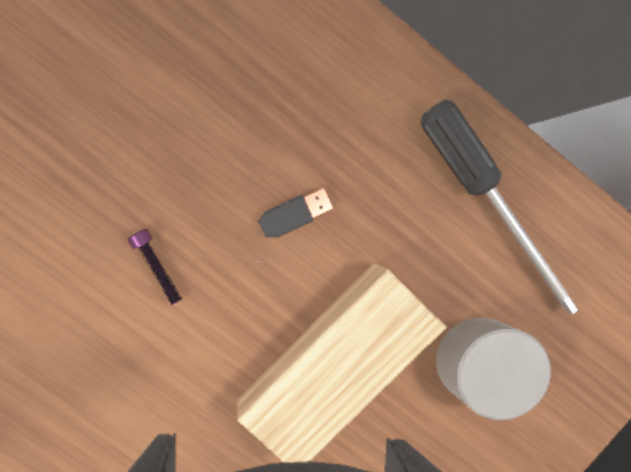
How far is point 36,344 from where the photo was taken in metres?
0.280

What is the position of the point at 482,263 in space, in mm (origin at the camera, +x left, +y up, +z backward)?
(-92, -17, -316)

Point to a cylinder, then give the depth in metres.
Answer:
(493, 367), 0.286 metres

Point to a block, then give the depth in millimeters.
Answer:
(338,365), 274 millimeters

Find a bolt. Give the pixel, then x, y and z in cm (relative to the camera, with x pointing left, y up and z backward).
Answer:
(154, 265), at (8.7, -1.6, -28.0)

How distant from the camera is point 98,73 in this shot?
279 mm

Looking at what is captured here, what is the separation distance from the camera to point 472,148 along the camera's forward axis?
0.291m

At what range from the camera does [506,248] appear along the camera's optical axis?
1.042 ft

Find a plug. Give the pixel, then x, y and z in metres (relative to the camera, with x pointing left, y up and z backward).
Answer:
[294,213], at (0.012, 0.011, -0.290)

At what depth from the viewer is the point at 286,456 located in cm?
27.2

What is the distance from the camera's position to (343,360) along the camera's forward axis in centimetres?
27.4

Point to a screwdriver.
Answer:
[482, 180]

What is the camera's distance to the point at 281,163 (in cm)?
29.6

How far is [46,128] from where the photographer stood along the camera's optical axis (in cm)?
27.6
